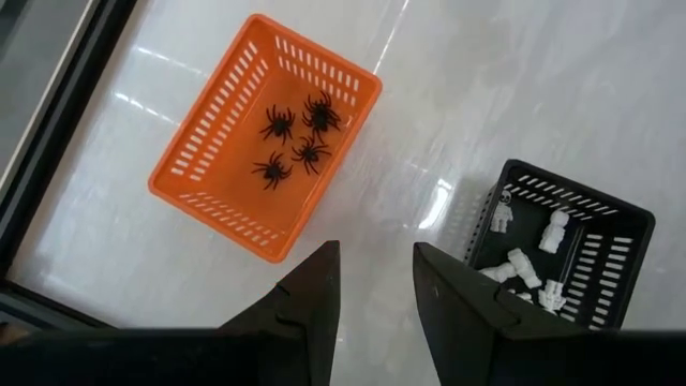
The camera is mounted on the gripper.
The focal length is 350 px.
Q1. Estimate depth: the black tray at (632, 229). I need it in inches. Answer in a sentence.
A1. Relative to the camera, the black tray at (632, 229) sits at a depth of 9.8 inches.

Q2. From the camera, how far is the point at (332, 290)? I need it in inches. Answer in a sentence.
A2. From the viewpoint of this photo, the point at (332, 290) is 3.2 inches away.

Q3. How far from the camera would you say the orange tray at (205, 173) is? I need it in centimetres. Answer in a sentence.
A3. The z-distance from the camera to the orange tray at (205, 173) is 29.0 centimetres.

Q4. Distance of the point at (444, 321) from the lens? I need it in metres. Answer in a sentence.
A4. The depth of the point at (444, 321) is 0.080 metres.

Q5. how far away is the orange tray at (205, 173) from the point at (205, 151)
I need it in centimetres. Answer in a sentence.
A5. The 3D distance between the point at (205, 151) and the orange tray at (205, 173) comes to 2.0 centimetres.

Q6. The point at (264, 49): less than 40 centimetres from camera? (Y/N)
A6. Y

